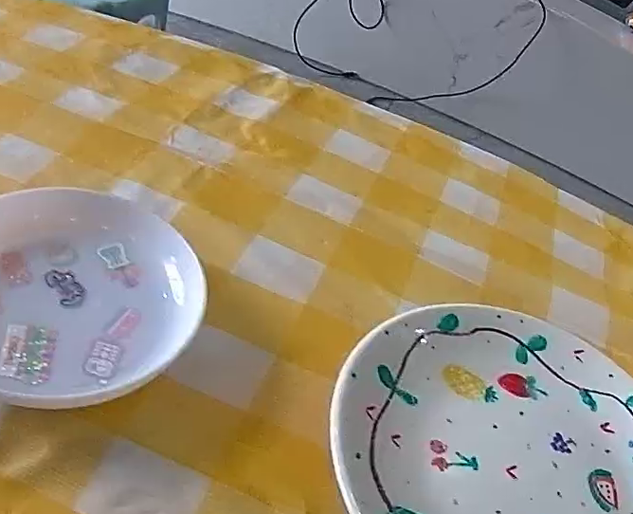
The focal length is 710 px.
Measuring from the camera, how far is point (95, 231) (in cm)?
23.9

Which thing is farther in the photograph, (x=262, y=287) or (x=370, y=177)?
(x=370, y=177)

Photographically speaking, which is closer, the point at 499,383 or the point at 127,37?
the point at 499,383

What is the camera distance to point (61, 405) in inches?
7.04

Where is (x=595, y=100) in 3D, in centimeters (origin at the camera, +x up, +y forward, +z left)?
(31.3, 125.0, -51.3)

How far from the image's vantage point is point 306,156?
32.6cm

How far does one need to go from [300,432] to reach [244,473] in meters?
0.024

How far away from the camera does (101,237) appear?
0.239 m

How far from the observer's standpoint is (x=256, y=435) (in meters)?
0.199

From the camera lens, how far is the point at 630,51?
118.3cm

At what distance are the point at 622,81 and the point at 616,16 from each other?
0.235 metres

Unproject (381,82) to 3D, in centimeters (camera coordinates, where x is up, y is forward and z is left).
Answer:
(34.3, 135.0, -11.9)

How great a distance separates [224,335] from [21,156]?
122mm

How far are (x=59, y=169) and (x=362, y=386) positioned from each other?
0.498 feet

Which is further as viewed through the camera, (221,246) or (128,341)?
(221,246)

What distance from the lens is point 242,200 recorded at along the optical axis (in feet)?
0.936

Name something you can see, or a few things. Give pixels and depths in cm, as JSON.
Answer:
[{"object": "fruit plate", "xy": [524, 466], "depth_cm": 21.1}]

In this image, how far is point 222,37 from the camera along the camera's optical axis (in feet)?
4.428
